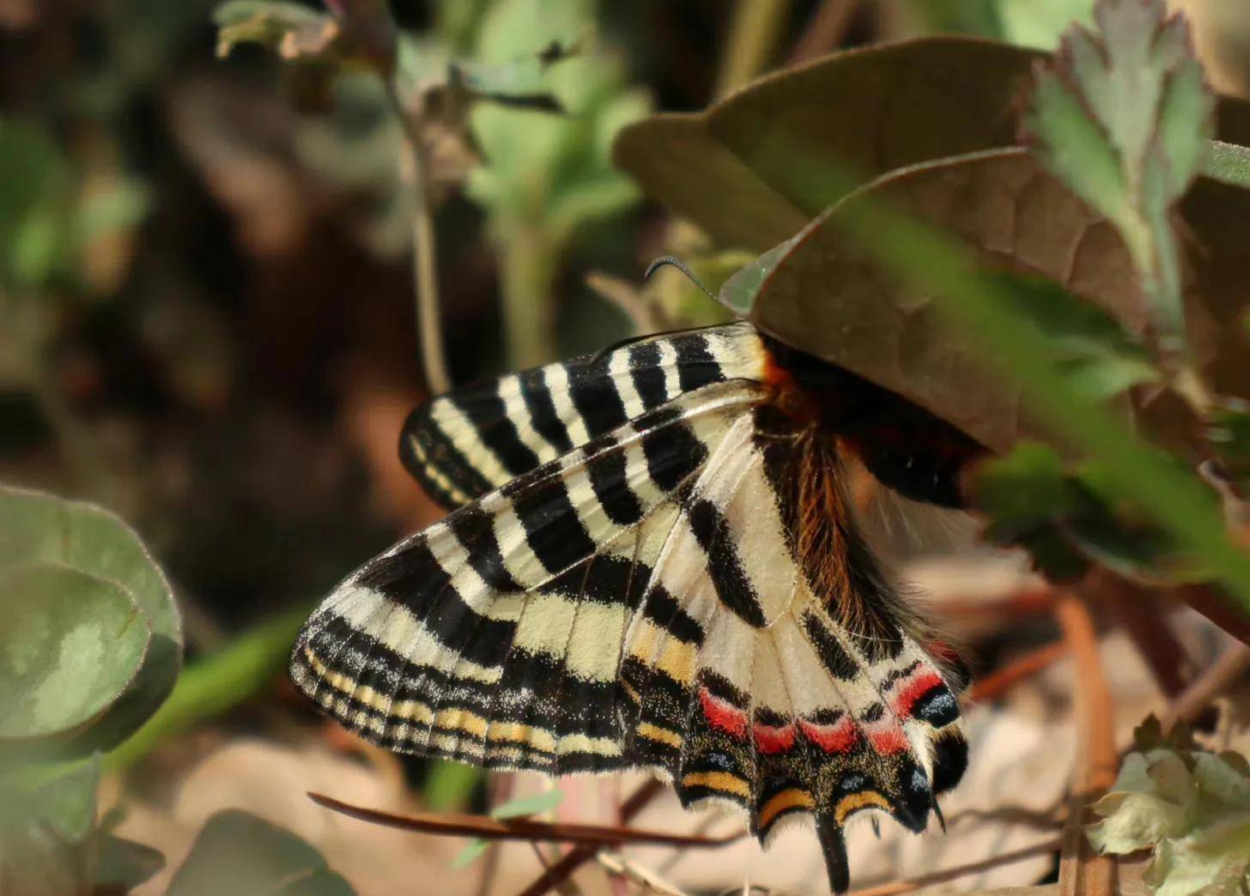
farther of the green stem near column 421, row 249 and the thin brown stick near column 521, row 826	the green stem
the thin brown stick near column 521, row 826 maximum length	26 millimeters
